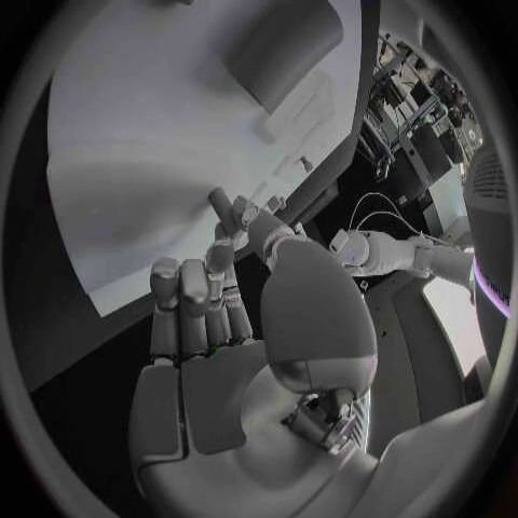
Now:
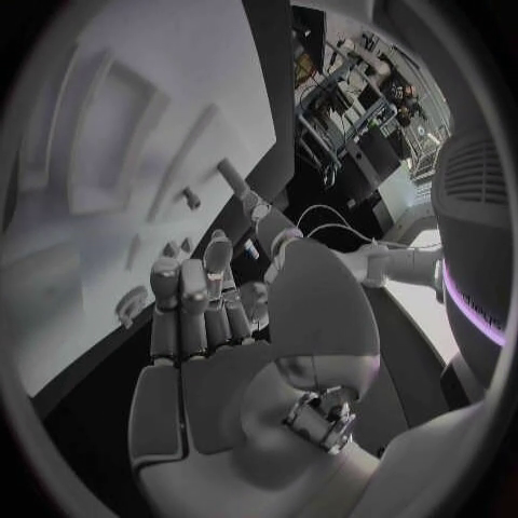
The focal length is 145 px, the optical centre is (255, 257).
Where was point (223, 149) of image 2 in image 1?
[325, 135]
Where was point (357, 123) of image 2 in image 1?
[411, 119]
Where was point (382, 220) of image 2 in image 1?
[432, 227]
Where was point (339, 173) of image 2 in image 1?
[392, 167]
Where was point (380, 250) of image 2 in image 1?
[426, 243]
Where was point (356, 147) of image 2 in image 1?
[409, 142]
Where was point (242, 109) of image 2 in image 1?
[340, 112]
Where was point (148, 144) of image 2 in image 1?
[301, 121]
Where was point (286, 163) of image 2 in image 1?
[349, 152]
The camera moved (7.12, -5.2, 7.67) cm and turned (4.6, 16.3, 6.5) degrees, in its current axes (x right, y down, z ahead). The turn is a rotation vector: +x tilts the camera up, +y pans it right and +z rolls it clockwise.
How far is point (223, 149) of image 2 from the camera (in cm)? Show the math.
Same point in image 1: (325, 135)
Lens distortion: too large to triangulate
Depth ~ 14.1 cm
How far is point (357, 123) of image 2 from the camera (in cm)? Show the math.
Same point in image 1: (411, 119)
Lens distortion: too large to triangulate
Depth ~ 72.8 cm
